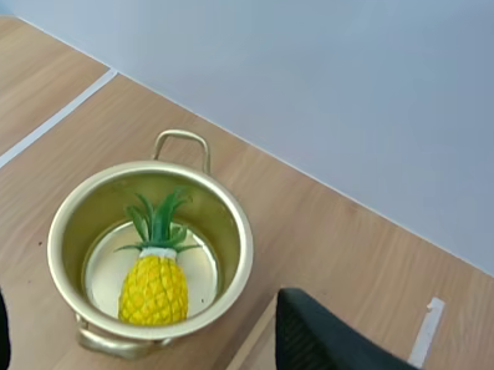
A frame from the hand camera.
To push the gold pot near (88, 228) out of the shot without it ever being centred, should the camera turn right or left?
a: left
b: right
b

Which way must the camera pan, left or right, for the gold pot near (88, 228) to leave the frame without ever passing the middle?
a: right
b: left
a

